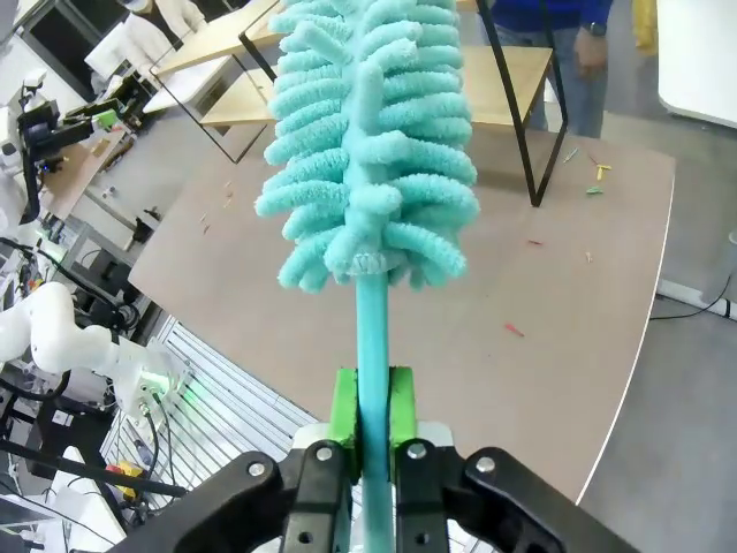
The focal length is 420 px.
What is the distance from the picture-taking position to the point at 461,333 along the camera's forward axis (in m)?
0.565

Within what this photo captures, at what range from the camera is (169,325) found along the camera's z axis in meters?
1.106

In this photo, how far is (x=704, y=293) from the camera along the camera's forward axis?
1.114m

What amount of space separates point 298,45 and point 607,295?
0.513 m

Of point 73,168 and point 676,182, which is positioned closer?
point 676,182

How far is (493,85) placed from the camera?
53.7 centimetres

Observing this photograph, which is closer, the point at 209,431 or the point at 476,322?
the point at 476,322

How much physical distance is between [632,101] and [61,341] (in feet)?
7.810

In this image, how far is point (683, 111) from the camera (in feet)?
1.840

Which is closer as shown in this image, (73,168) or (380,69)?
(380,69)

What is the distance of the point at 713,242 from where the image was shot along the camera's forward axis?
1187mm

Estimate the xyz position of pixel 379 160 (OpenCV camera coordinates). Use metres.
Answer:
(0.003, -0.033, 0.108)

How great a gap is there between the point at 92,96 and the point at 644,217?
23.871 feet

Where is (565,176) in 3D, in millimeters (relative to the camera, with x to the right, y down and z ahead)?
(315, -172, 599)

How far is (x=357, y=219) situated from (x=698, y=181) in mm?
1864

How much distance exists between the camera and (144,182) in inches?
142.72

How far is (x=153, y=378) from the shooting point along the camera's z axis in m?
0.937

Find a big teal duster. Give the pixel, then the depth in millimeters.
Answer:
(369,138), 108 millimeters
